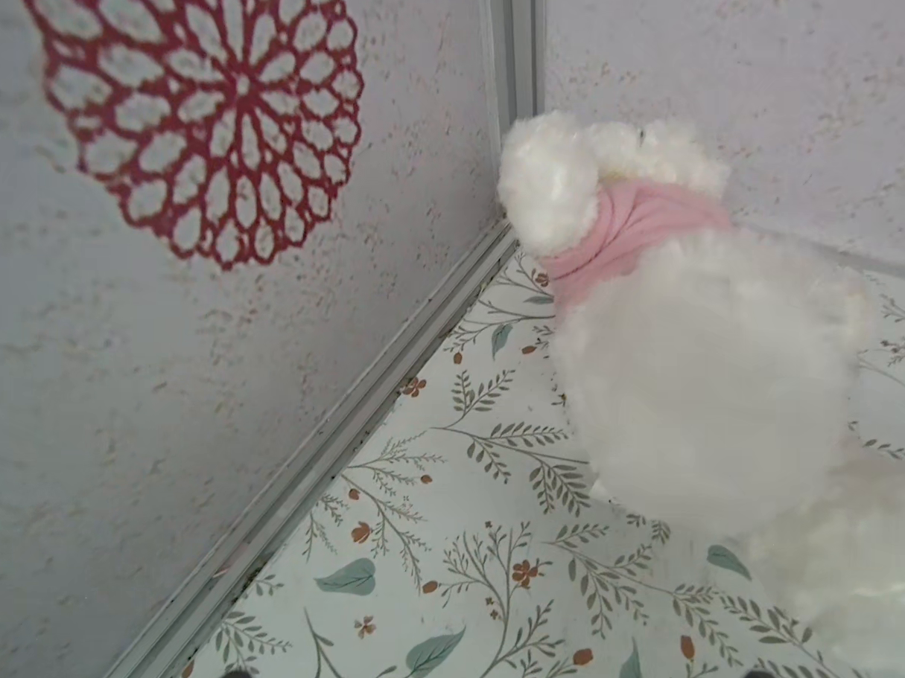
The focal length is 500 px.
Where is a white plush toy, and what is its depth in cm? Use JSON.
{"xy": [713, 327], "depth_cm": 11.0}
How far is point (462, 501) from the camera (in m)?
0.29
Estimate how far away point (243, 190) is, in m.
0.27
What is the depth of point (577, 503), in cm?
28.4
